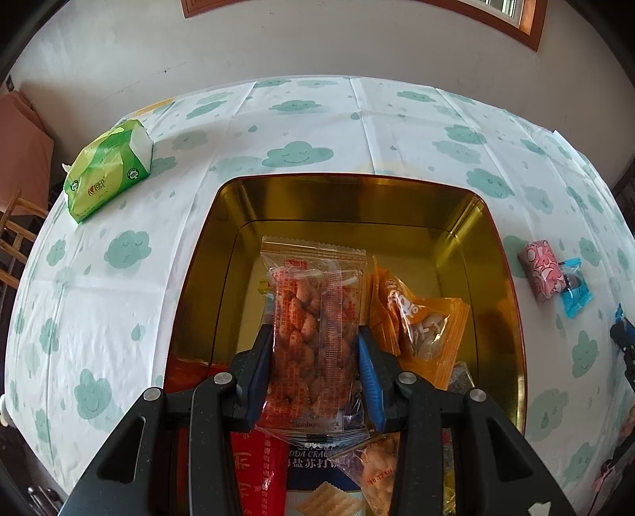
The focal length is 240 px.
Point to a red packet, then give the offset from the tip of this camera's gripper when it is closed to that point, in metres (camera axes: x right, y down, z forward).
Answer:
[258,468], offset (-0.028, 0.064, -0.041)

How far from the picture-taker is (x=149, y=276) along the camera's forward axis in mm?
174

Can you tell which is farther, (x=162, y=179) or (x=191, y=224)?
(x=162, y=179)

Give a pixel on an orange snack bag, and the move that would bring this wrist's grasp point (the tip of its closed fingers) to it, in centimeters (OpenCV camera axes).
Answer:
(420, 325), offset (5.4, -0.6, -1.6)

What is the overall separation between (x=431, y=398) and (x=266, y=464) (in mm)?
87

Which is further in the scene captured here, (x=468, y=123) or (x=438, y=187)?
(x=468, y=123)

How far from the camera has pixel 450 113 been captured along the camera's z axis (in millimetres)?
283

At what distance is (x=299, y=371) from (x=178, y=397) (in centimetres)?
5.4

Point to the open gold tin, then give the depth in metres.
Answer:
[349,198], 0.158 metres

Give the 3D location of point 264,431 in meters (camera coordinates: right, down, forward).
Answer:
(-0.025, 0.079, 0.099)

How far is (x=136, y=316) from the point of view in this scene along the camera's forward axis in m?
0.158

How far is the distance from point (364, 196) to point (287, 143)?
5.40 inches

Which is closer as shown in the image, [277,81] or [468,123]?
[468,123]

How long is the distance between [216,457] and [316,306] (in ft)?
0.258

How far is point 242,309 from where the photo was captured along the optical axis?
159 millimetres

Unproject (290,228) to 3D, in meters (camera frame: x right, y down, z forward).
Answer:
(-0.019, -0.031, 0.183)

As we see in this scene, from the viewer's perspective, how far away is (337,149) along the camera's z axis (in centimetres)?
23.1

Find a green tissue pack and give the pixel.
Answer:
(107,170)

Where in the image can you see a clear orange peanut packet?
[314, 329]

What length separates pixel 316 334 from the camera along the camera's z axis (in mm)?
108

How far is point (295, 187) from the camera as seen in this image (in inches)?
5.97

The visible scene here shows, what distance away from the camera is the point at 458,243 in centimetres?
16.8

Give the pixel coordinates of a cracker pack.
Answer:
[325,500]
